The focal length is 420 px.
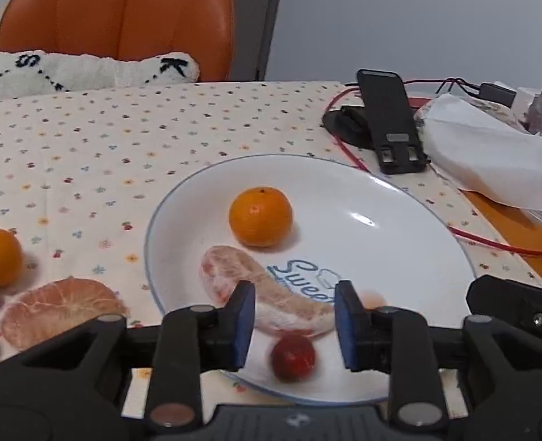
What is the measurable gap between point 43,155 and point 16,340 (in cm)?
20.1

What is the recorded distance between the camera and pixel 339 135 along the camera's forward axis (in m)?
0.450

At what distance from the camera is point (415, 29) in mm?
1018

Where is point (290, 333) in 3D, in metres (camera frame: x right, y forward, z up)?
(0.010, 0.219, -0.060)

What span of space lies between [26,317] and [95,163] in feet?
0.583

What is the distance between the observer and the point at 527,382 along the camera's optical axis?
6.0 centimetres

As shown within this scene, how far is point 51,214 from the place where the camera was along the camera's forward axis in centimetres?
28.6

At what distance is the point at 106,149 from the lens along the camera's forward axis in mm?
361

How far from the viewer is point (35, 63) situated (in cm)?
61.0

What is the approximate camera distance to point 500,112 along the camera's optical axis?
0.412m

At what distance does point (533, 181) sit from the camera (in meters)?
0.347

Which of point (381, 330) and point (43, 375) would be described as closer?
point (43, 375)

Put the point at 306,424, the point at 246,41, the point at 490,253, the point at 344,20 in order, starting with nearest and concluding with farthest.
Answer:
the point at 306,424
the point at 490,253
the point at 344,20
the point at 246,41

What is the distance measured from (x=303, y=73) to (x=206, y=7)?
0.966 meters

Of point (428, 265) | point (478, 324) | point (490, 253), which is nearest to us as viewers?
point (478, 324)

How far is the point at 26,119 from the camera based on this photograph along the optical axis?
0.383 metres

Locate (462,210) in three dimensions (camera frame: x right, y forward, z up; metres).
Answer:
(0.180, 0.370, 0.008)

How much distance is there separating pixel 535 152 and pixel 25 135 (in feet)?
1.644

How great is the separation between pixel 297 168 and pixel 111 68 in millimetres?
495

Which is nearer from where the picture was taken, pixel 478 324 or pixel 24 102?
pixel 478 324

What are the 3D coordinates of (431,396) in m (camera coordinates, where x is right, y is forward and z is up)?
(0.027, 0.065, -0.031)

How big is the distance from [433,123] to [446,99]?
4.2cm
